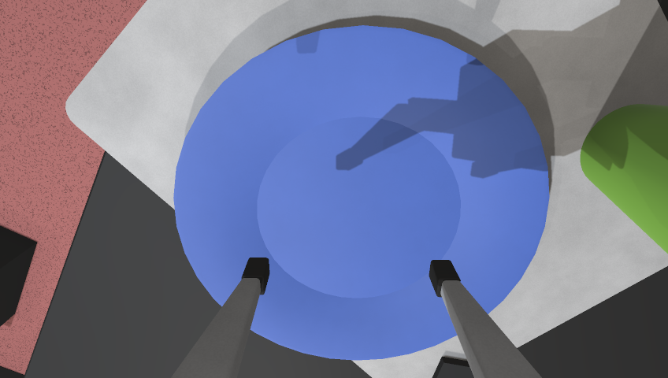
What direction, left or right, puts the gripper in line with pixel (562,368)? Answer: Right
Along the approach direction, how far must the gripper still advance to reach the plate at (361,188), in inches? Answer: 3.4 in
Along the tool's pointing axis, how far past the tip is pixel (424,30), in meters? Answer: 0.089 m
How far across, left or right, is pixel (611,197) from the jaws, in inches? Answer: 6.5 in to the right
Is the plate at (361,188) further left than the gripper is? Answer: No
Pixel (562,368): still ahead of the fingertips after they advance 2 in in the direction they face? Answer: Yes
